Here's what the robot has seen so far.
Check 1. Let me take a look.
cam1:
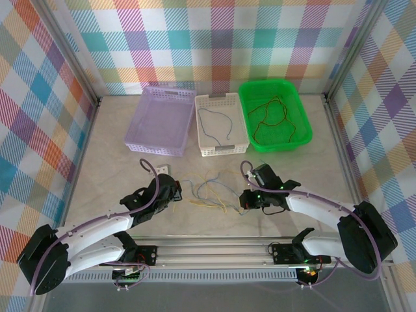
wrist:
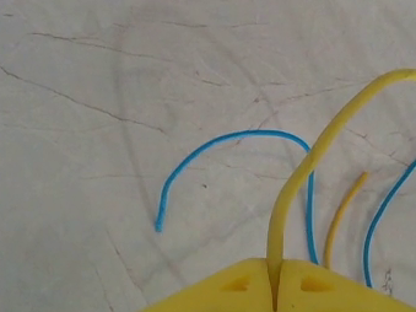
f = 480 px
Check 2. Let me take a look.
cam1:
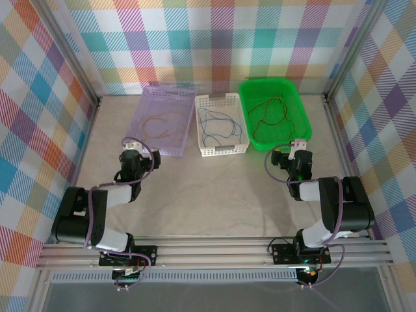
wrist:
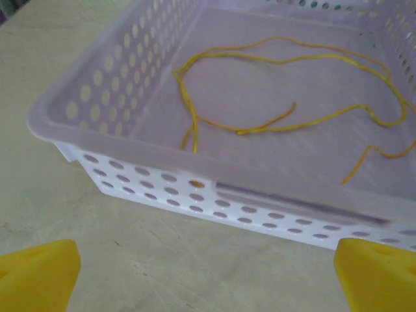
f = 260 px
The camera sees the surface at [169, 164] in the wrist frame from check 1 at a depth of 172 mm.
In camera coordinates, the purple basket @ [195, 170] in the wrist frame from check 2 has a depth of 102 mm.
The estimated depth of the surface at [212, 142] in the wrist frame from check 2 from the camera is 213 mm.
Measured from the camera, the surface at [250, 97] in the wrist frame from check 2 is 248 mm away.
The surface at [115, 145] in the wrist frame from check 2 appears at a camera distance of 107 mm.
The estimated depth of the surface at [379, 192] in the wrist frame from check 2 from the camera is 190 mm.
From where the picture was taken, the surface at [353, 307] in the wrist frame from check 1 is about 72 mm away.
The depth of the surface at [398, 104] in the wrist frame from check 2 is 244 mm.
